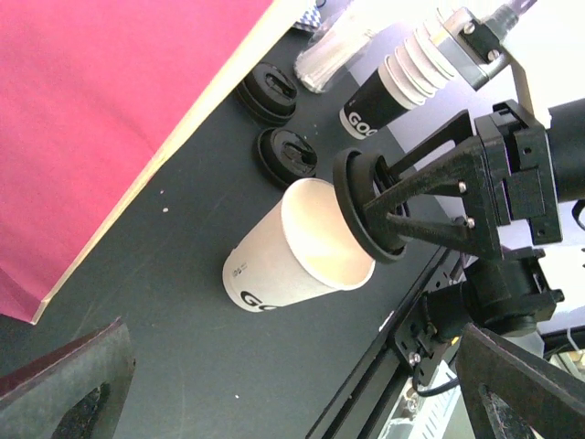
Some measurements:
With scissors working up from the picture's bottom, which of the black lid at (289, 159) or the cup at (302, 253) do they reach first? Answer: the cup
Using a depth slice that isolates whichever of the black lid at (289, 159) and the cup at (302, 253) is nearer, would the slice exclude the cup at (302, 253)? Answer: no
